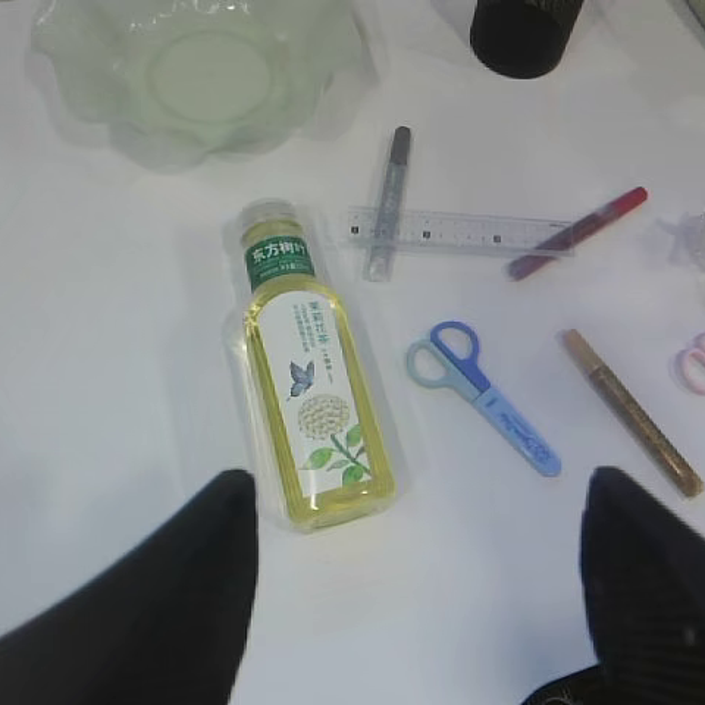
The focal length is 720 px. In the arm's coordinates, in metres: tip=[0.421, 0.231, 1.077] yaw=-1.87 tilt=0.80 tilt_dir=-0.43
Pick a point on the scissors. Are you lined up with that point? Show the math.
Scissors: pixel (463, 378)
Where the gripper would land, going straight down: (339, 613)
Offset right in the image ≈ 0.073 m
Offset up in the image ≈ 0.142 m
Image right, in the arm's axes = (cos(yaw), sin(yaw)) = (cos(-1.87), sin(-1.87)) = (-0.295, -0.956)
Image up, in the arm's axes = (-sin(yaw), cos(yaw)) = (0.956, -0.295)
Move = offset right × image right + offset up × image up = 0.073 × (-0.295, -0.956) + 0.142 × (0.956, -0.295) = (0.114, -0.112) m
Target = tip + move = (0.421, 0.231) + (0.114, -0.112) = (0.535, 0.119) m
Length of the move = √(0.114² + (-0.112)²) = 0.160 m
Lined up (within 0.02 m)? 0.160 ≥ 0.02, so no
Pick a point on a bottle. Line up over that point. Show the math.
Bottle: pixel (337, 478)
Where the gripper would land, going straight down: (339, 613)
Offset right in the image ≈ -0.007 m
Offset up in the image ≈ 0.063 m
Image right, in the arm's axes = (cos(yaw), sin(yaw)) = (cos(-1.87), sin(-1.87)) = (-0.295, -0.956)
Image up, in the arm's axes = (-sin(yaw), cos(yaw)) = (0.956, -0.295)
Move = offset right × image right + offset up × image up = -0.007 × (-0.295, -0.956) + 0.063 × (0.956, -0.295) = (0.062, -0.012) m
Target = tip + move = (0.421, 0.231) + (0.062, -0.012) = (0.483, 0.219) m
Length of the move = √(0.062² + (-0.012)²) = 0.063 m
Lined up before moving (within 0.02 m)? 0.063 ≥ 0.02, so no
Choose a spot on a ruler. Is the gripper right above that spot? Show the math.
Ruler: pixel (425, 231)
Where the gripper would land, going straight down: (339, 613)
Offset right in the image ≈ 0.049 m
Offset up in the image ≈ 0.252 m
Image right, in the arm's axes = (cos(yaw), sin(yaw)) = (cos(-1.87), sin(-1.87)) = (-0.295, -0.956)
Image up, in the arm's axes = (-sin(yaw), cos(yaw)) = (0.956, -0.295)
Move = offset right × image right + offset up × image up = 0.049 × (-0.295, -0.956) + 0.252 × (0.956, -0.295) = (0.226, -0.121) m
Target = tip + move = (0.421, 0.231) + (0.226, -0.121) = (0.647, 0.110) m
Length of the move = √(0.226² + (-0.121)²) = 0.256 m
Lined up (within 0.02 m)? 0.256 ≥ 0.02, so no
